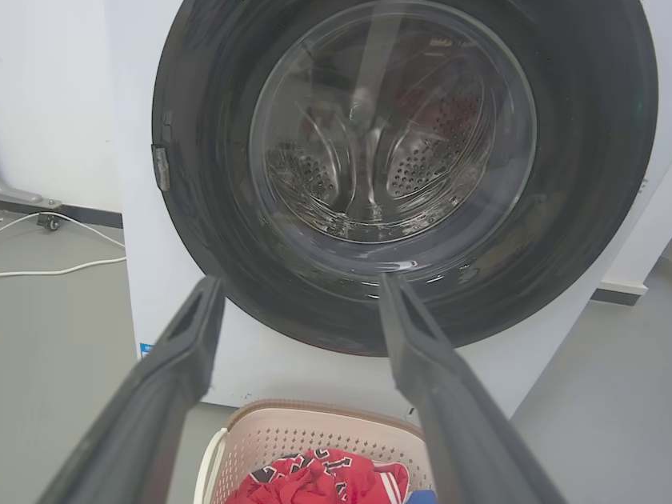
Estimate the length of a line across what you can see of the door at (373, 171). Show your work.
Actual span ≈ 49.3 cm
Edge pixels: (154, 171), (645, 171)
Span in the image = 645 − 154 = 491 px
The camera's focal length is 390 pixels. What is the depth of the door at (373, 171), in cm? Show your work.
Distance = focal length × actual span / span in the image = 390 × 49.3 / 491 = 39.2 cm
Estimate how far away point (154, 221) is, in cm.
49.0
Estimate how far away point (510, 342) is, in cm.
54.7
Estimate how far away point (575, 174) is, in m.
0.39
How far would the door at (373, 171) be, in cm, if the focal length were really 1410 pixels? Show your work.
Distance = focal length × actual span / span in the image = 1410 × 49.3 / 491 = 141.6 cm
